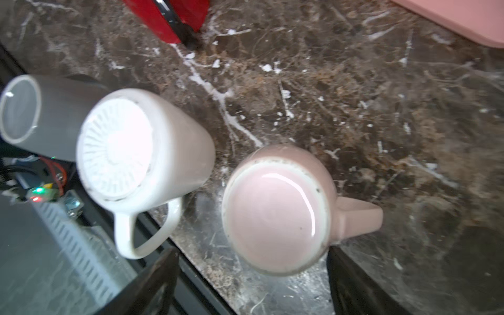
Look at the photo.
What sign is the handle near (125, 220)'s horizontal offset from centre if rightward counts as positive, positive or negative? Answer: negative
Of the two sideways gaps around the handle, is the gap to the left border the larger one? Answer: no
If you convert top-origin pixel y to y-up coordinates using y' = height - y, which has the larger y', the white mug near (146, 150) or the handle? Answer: the white mug
